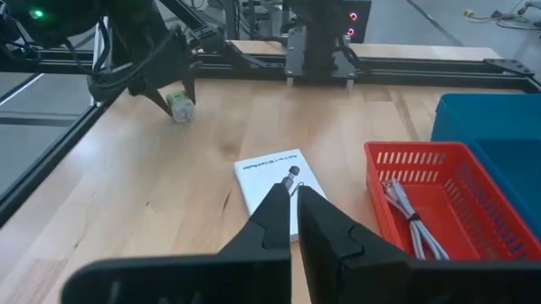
1. Quick one: depth of the charger @ <181, 108>?
A: 70.3 centimeters B: 27.1 centimeters C: 43.7 centimeters
C
2. What's the z-distance of the spot at pixel <225, 90> from the camera?
A: 228.4 centimeters B: 52.7 centimeters C: 109.7 centimeters
B
3. Compute the norm of the vector from the spot at pixel <224, 104> to the charger @ <181, 108>.
A: 15.7 centimeters B: 7.9 centimeters
B
4. depth check: the spot at pixel <460, 5> vs the spot at pixel <262, 81>, which is farther
A: the spot at pixel <262, 81> B: the spot at pixel <460, 5>
B
5. Determine whether the spot at pixel <456, 14> is positioned farther from the camera than the spot at pixel <224, 104>.
A: Yes B: No
A
6. Between the spot at pixel <406, 132> and the spot at pixel <370, 99>, what's closest to the camera?
A: the spot at pixel <406, 132> B: the spot at pixel <370, 99>
A
